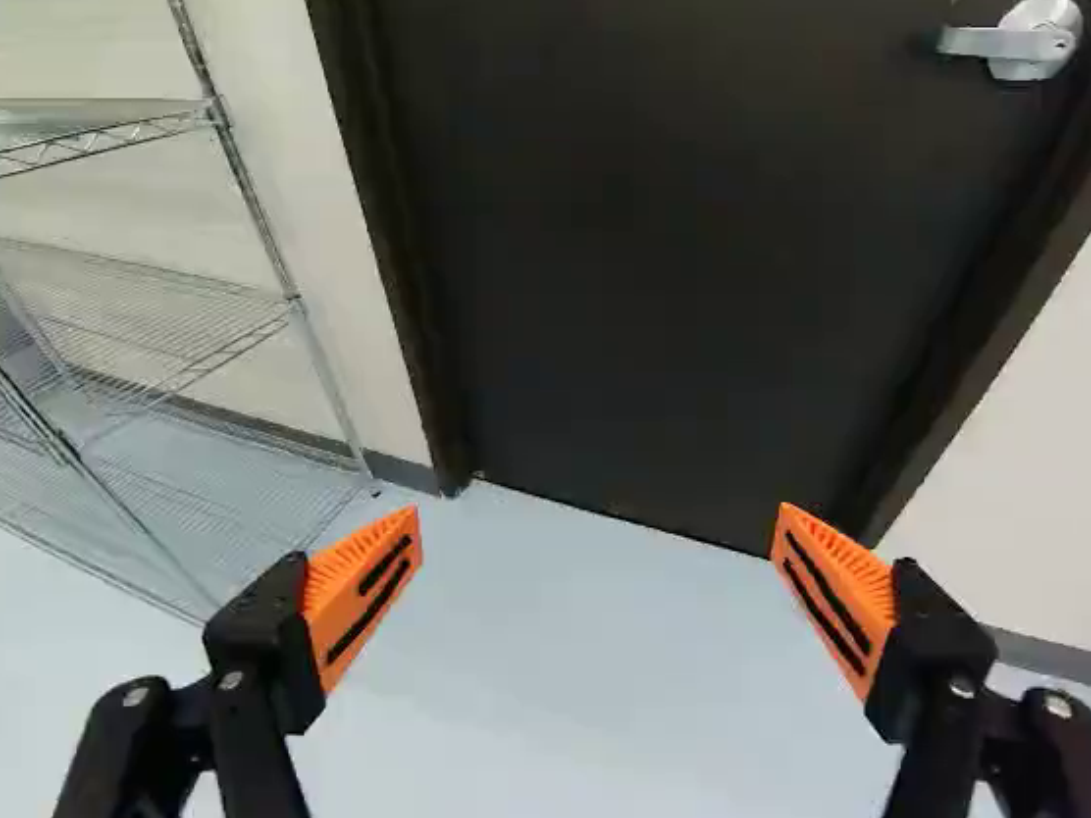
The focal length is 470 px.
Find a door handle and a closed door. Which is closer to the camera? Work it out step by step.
Door handle: pixel (1019, 42), depth ~ 44.5 cm
Closed door: pixel (689, 255), depth ~ 74.2 cm
Depths: 44.5 < 74.2
Answer: door handle
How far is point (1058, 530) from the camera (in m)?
0.760
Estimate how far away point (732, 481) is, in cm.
102.1
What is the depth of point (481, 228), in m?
0.830
